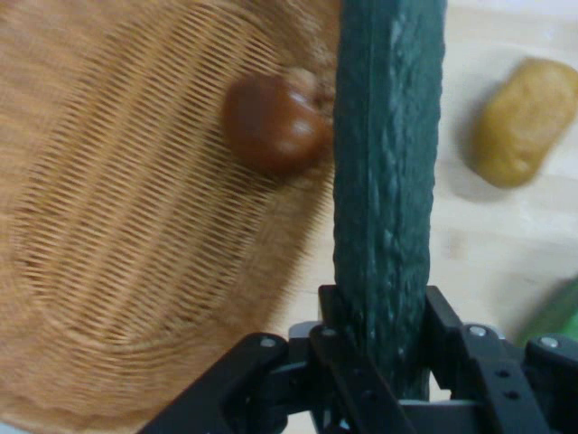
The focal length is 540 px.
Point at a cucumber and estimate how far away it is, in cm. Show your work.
Pixel: (386, 181)
Opposite edges: (334, 194), (432, 199)
Size in the image = √((432 − 334)² + (199 − 194)²) = 98 px
True size ≈ 2.7 cm
Distance from the camera = focal length × true size ÷ size in the image = 540 × 2.7 ÷ 98 = 14.9 cm
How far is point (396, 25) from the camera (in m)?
0.138
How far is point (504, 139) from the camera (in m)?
0.354
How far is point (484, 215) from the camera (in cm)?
39.2
